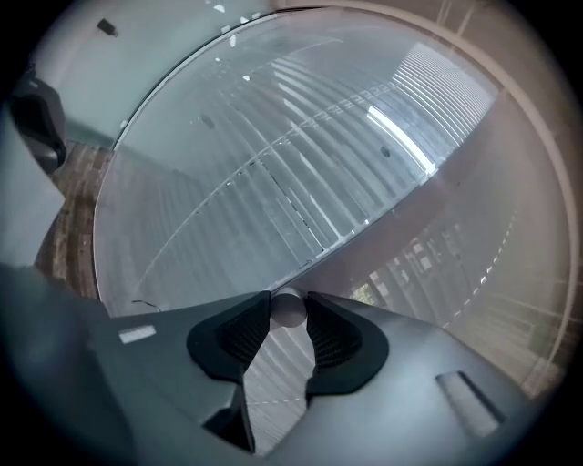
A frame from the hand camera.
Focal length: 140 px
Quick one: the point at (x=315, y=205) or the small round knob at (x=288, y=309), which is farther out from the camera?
The point at (x=315, y=205).
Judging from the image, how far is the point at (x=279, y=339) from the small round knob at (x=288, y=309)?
Roughly 7.5 cm.
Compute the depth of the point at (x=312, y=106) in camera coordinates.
Roughly 15.7 cm.
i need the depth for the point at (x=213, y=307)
Roughly 6.1 cm.
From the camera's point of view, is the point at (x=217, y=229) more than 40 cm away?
No.
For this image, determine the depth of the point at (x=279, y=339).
Roughly 14.0 cm.
